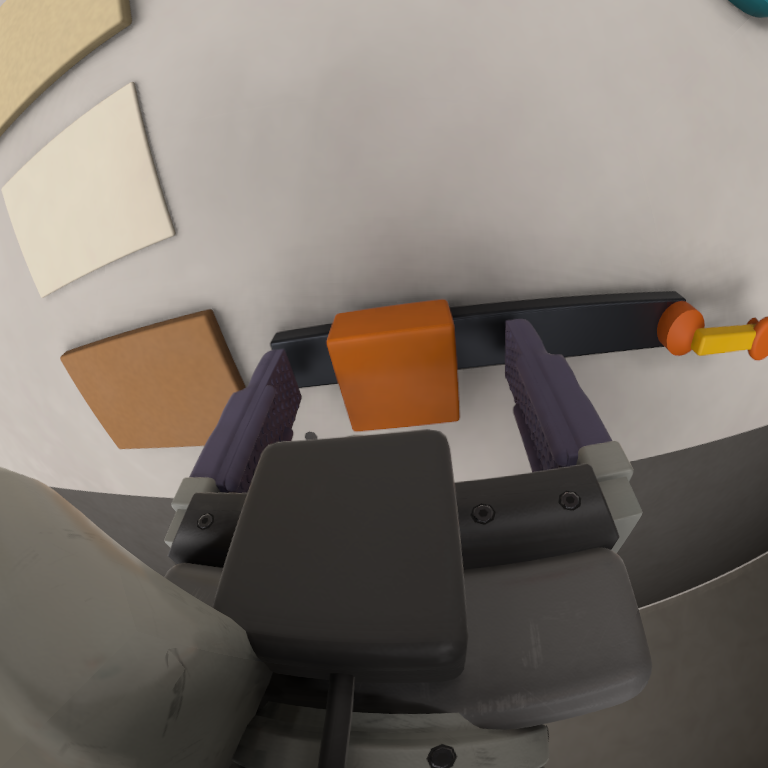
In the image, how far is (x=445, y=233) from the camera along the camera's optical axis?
14.9cm

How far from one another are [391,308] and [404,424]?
52 millimetres

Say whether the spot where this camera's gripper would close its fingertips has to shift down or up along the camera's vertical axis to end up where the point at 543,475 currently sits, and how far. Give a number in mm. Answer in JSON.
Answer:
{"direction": "down", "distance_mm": 29}

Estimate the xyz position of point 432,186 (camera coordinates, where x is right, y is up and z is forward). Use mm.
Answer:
(20, 82, 137)

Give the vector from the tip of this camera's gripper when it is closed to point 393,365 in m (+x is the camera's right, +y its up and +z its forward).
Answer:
(-0.002, -0.003, -0.013)

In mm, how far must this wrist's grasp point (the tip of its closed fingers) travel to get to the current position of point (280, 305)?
65

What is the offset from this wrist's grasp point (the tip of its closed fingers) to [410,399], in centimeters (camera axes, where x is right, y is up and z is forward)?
(0.6, -1.7, -0.3)

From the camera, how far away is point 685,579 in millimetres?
2647

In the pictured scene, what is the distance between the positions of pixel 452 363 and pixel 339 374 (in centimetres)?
4.6

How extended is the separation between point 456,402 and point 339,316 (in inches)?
2.47

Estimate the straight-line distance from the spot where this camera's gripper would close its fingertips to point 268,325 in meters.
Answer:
0.071

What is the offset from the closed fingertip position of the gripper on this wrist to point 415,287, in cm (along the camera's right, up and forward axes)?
(0.9, 3.5, 0.7)

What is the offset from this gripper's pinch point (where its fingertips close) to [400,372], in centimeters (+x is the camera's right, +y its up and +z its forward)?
(0.1, -0.5, -1.1)

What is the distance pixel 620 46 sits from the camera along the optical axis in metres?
0.085

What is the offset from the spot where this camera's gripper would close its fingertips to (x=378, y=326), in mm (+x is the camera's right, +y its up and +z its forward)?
(-8, 12, -16)

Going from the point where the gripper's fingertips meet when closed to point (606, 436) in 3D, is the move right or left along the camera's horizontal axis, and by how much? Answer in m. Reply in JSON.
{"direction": "right", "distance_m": 0.054}

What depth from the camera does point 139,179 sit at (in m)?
0.128

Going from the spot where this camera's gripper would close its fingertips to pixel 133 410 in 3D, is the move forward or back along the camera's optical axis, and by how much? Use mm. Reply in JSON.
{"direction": "forward", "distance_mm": 50}

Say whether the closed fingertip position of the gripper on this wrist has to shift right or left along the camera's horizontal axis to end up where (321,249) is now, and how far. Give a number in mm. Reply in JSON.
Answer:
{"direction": "left", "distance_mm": 34}

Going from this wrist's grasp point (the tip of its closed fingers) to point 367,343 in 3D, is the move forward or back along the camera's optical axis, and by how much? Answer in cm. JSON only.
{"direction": "back", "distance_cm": 1.9}
